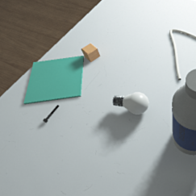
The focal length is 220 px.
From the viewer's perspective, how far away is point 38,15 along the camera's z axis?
182.2 centimetres

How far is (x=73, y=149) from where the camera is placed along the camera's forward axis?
33.8cm

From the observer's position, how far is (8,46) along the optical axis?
167.6 cm

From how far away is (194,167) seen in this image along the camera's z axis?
0.267m

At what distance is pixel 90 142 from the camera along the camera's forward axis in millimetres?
337

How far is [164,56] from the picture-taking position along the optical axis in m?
0.394

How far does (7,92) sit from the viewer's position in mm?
444

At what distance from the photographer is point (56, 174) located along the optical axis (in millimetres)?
323
